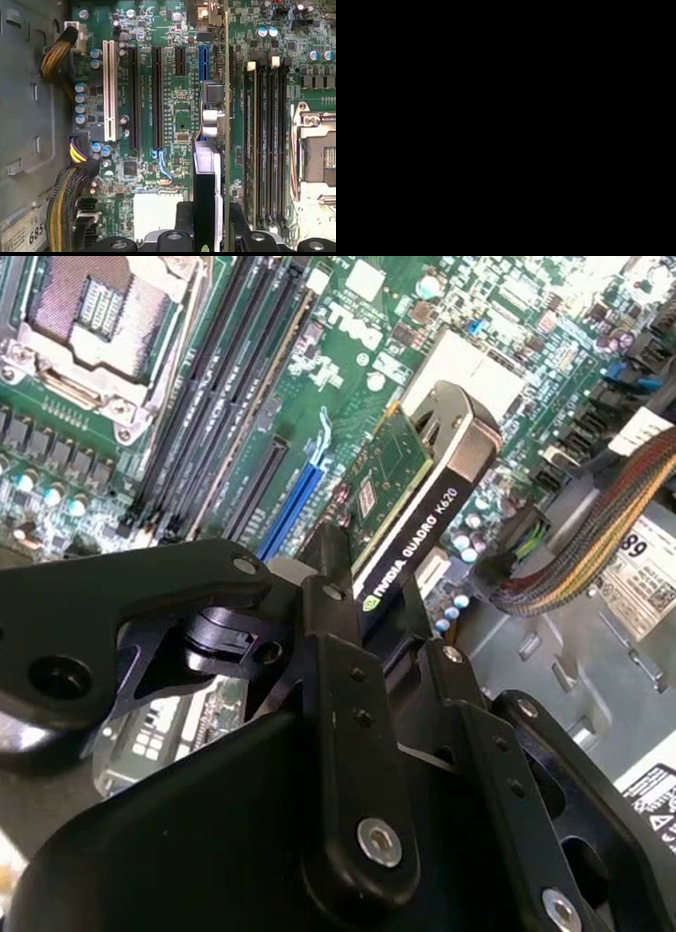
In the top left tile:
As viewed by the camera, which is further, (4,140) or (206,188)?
(4,140)

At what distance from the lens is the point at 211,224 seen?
0.144 meters

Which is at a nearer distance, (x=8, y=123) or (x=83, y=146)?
(x=8, y=123)

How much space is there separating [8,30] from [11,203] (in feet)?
0.350

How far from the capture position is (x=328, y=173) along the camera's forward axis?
0.294 metres

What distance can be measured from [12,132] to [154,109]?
120 mm

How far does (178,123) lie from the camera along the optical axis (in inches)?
11.68

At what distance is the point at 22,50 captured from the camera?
0.222 meters

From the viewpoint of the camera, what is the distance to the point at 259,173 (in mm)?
296

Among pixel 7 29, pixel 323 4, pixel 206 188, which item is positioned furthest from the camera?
pixel 323 4

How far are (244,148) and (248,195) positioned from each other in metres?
0.043

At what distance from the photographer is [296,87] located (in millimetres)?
288

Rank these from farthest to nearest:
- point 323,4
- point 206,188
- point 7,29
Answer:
point 323,4 → point 7,29 → point 206,188

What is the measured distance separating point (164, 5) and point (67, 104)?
12.1 centimetres

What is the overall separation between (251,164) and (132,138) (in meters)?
0.107

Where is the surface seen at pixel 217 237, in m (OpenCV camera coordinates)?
(0.021, 0.048, 0.144)

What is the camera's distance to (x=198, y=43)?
28.8 centimetres

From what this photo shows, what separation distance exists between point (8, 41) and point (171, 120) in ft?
0.473

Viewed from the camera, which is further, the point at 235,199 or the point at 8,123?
the point at 235,199

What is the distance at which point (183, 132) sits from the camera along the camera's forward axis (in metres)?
0.297

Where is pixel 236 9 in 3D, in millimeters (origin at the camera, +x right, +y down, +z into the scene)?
(60, -101, 283)

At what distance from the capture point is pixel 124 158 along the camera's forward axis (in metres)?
0.303

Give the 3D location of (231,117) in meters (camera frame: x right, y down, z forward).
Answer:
(0.057, -0.008, 0.294)
